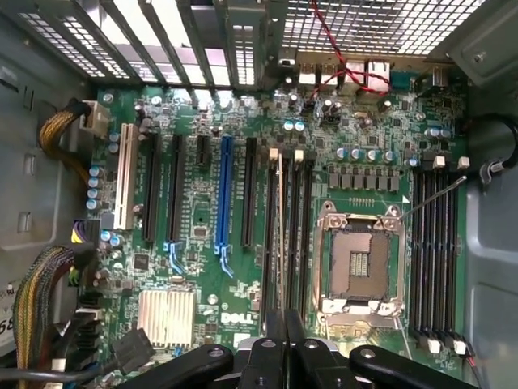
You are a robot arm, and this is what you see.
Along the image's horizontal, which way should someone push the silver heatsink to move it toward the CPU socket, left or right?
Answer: right
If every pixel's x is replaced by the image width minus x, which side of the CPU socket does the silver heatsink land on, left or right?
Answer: right
